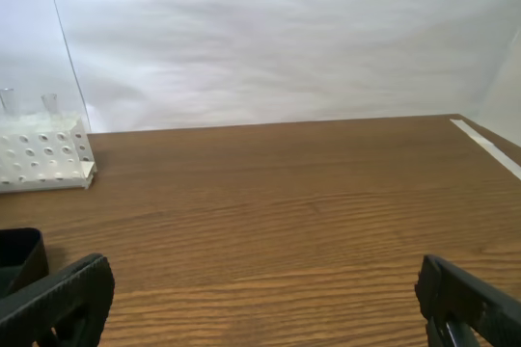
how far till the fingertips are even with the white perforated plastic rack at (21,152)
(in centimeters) 26.1
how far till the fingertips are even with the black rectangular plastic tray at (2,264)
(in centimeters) 12.5
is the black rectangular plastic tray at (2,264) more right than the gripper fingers No.
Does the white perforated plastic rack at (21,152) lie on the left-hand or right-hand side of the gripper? left
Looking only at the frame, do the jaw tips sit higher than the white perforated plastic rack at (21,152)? No.
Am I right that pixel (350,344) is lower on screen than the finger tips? Yes.
